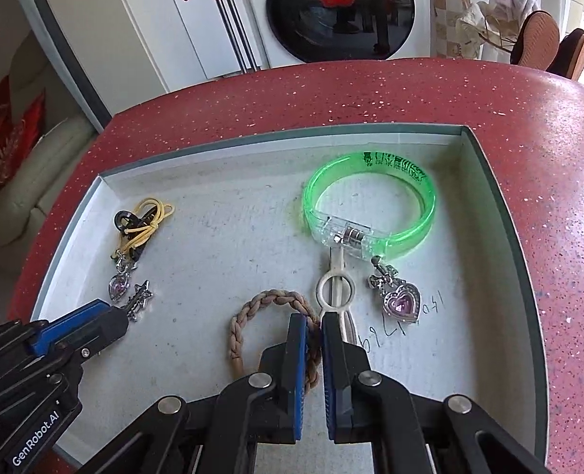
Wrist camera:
| nearest pick (pixel (472, 283), pixel (412, 182)) | Pixel (472, 283) |
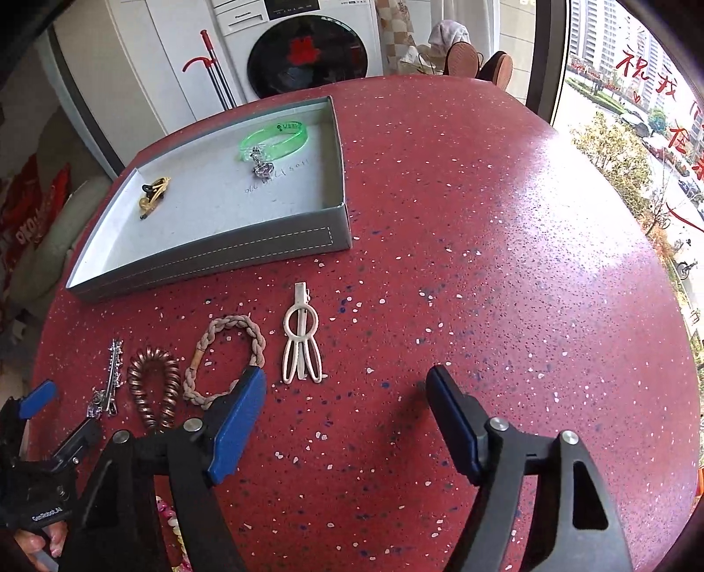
| nearest pick (pixel (450, 303), pixel (330, 439)) | Pixel (330, 439) |
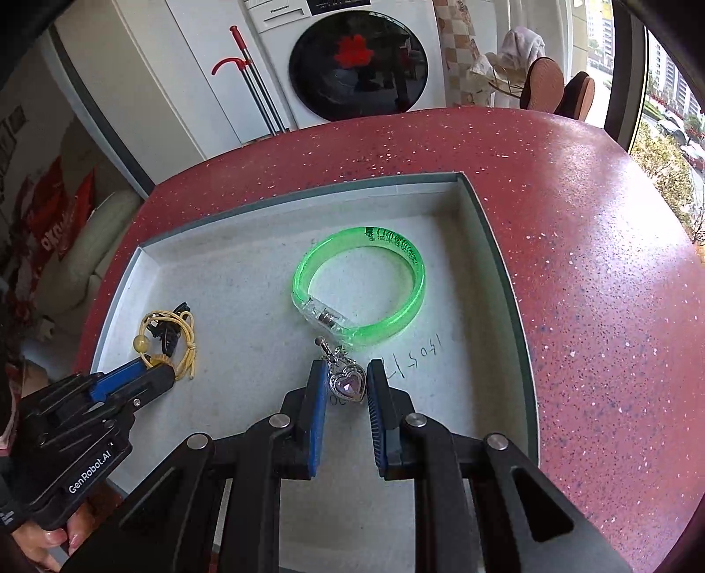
| nearest pick (pixel (335, 447), pixel (243, 233)) | Pixel (335, 447) |
